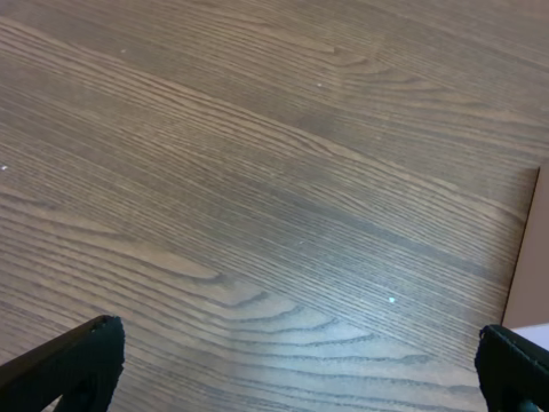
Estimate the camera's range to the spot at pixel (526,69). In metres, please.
Roughly 0.42 m from the viewpoint.
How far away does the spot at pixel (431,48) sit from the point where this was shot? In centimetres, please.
Maybe 43 cm.
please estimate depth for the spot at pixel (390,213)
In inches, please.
Depth: 13 in.
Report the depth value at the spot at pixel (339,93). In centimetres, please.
The camera is 39 cm from the spot at pixel (339,93).
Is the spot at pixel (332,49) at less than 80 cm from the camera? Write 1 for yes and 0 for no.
1
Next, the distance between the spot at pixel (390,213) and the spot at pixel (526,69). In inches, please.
Roughly 11 in.
